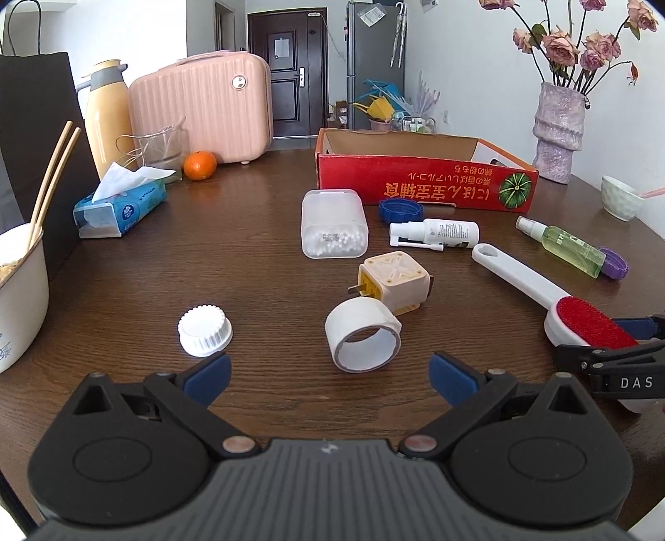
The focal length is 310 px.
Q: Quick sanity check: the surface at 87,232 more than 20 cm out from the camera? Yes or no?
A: yes
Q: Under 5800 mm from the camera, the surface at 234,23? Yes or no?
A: yes
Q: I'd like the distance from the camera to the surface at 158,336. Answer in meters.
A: 0.221 m
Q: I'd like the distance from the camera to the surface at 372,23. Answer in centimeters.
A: 225.1 cm
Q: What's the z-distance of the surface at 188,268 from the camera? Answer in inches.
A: 11.8 in
